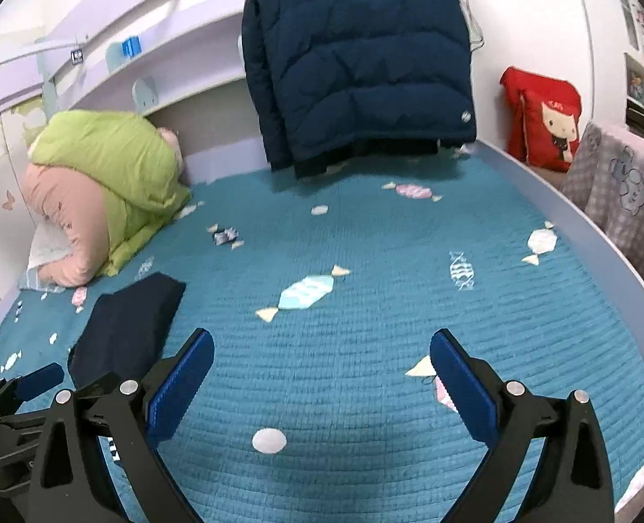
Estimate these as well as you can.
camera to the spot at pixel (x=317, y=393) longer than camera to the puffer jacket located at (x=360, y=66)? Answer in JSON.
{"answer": false}
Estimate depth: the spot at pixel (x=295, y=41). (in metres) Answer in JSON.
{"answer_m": 0.488}
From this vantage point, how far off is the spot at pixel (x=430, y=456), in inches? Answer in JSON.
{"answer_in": 9.2}
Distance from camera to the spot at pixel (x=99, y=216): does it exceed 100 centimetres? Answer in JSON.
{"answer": false}
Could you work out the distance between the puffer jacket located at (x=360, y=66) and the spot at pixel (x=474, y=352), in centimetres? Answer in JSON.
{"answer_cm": 65.6}
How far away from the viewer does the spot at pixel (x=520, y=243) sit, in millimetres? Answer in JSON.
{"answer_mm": 466}
